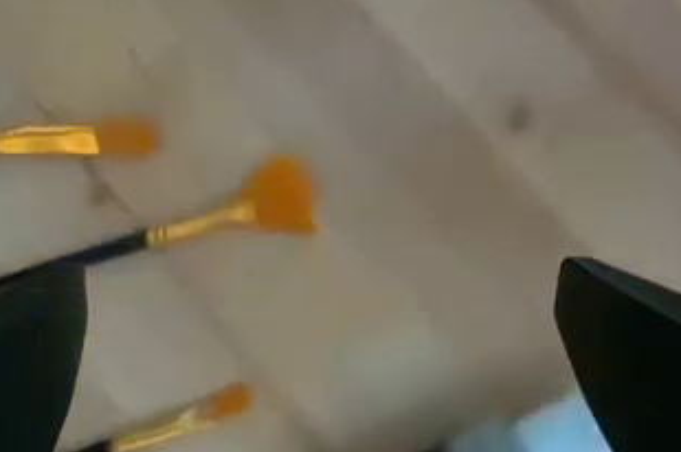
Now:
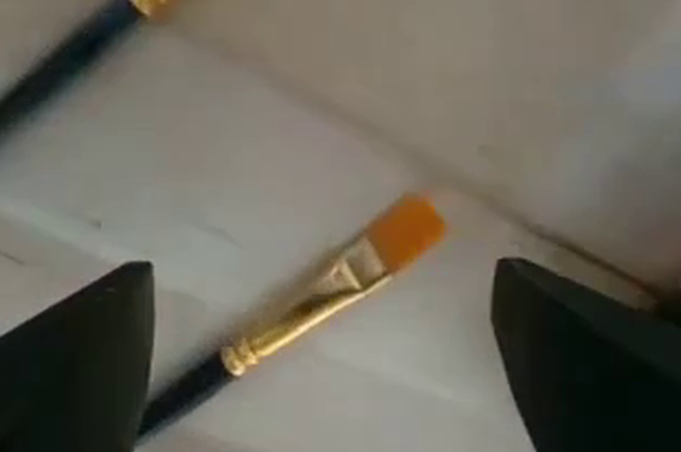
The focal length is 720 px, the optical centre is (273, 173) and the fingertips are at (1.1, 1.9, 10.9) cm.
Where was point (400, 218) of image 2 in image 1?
[232, 391]
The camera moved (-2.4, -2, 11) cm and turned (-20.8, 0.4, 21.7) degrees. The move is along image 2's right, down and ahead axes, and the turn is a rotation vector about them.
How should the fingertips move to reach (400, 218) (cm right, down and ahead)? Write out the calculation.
Match in image 1: (232, 391)
Lens distortion: small
Corrected for the turn = (232, 391) rotated by (20.8, -0.4, -21.7) degrees = (261, 130)
Shift in x = 261 - 400 = -139 px
Pixels from centre = 261 - 273 = -12 px
Depth = (focal length * move right - pixels from centre * move ahead) / shift = (720 * (-2.4) - (-12) * 11) / (-139) = (-1728 - (-132)) / (-139) = -1596 / (-139) = 11.5 cm
Right of the camera = (x - centre x) * depth / focal length = (400 - 273) * 11.5 / 720 = 2.0 cm
Down from the camera = (y - centre y) * depth / focal length = (218 - 173) * 11.5 / 720 = 0.7 cm
From the fingertips = (right, down, depth) - fingertips = (2.0, 0.7, 11.5) - (1.1, 1.9, 10.9) = (0.9, -1.2, 0.6) cm
Would the fingertips close on that exact spot? maybe
